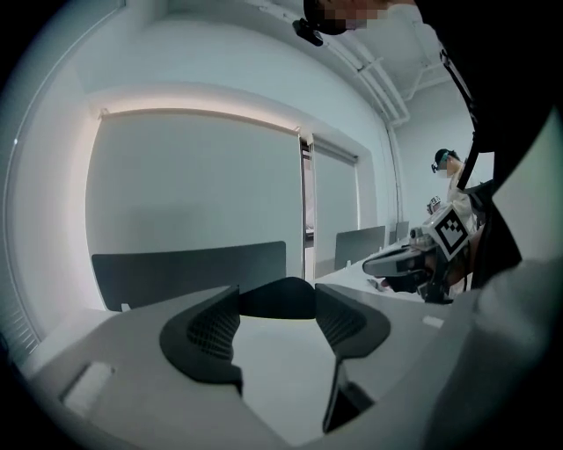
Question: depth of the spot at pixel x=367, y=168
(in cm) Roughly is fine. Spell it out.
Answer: one hundred twenty-five centimetres

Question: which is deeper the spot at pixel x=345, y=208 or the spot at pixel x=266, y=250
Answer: the spot at pixel x=345, y=208

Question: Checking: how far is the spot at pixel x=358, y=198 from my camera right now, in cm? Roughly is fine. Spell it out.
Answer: one hundred thirty-four centimetres

